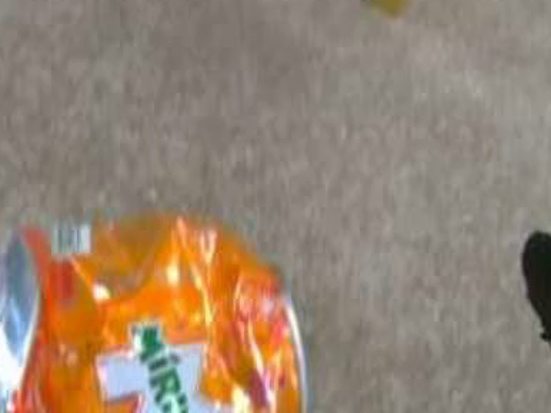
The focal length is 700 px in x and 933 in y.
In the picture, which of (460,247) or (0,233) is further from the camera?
(460,247)

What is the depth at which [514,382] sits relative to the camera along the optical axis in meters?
0.324

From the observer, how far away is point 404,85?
45.5 centimetres

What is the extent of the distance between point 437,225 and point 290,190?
8.1 cm

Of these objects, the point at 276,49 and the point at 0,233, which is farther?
the point at 276,49

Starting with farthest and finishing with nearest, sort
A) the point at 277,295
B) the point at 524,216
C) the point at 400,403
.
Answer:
1. the point at 524,216
2. the point at 400,403
3. the point at 277,295

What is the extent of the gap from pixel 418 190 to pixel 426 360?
0.097 meters

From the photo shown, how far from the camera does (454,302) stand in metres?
0.343

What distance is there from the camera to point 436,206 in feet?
1.266

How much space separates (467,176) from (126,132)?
0.198m

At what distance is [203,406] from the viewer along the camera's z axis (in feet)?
0.689

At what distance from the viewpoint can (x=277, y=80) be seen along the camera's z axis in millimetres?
409

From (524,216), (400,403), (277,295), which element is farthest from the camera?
(524,216)

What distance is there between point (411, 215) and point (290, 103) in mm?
83

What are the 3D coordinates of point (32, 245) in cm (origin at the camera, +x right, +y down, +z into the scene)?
(-7.5, 0.9, 20.6)

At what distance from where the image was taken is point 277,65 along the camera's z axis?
1.379 feet

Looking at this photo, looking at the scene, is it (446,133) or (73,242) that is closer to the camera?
(73,242)

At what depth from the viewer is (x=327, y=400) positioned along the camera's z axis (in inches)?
11.06

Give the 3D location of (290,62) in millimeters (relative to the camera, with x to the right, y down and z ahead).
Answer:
(8, -65, 427)

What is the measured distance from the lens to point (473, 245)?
375mm

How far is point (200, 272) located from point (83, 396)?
50mm

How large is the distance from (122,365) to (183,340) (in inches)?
0.80

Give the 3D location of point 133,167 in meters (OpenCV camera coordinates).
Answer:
(-0.067, -0.014, 0.324)
